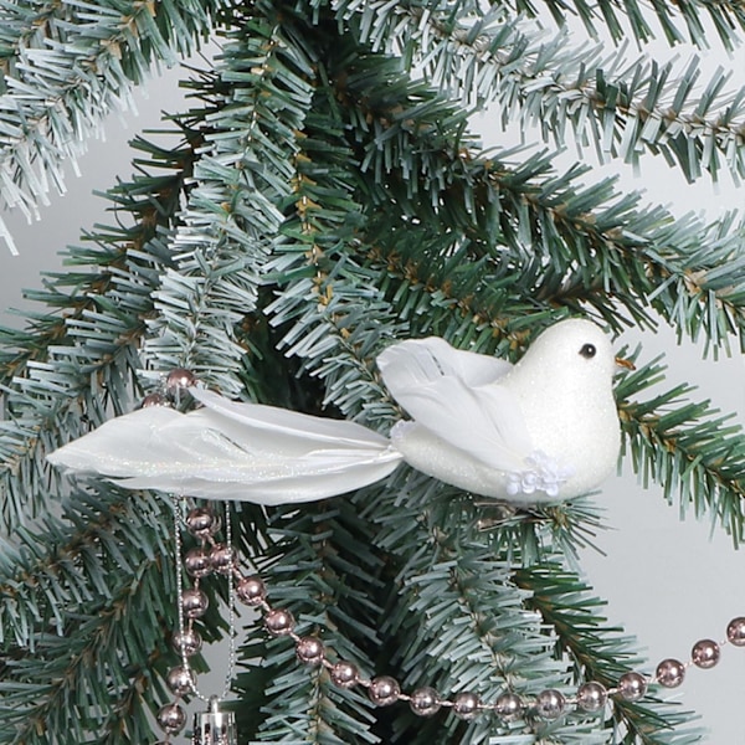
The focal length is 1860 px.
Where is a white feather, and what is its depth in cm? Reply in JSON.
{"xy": [232, 453], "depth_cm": 57.8}
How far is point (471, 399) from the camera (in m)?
0.570
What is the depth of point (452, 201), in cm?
68.4
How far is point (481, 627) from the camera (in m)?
0.598
